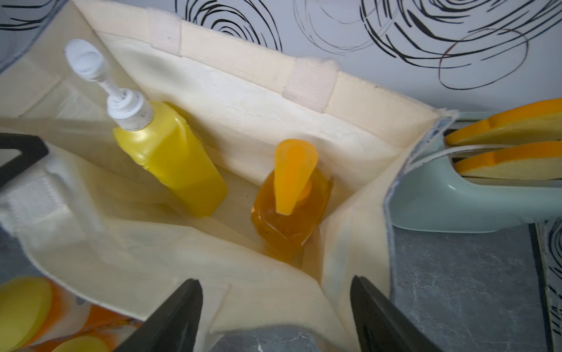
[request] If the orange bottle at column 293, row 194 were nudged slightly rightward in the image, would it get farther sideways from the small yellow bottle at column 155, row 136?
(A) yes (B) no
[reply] A
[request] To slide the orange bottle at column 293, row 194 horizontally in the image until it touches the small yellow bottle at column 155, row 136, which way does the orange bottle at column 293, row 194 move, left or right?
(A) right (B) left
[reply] B
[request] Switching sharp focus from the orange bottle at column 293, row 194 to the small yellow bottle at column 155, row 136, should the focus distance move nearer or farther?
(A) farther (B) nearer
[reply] A
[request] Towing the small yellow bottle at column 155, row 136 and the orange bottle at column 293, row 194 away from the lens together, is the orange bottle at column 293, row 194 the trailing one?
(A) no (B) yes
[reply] B
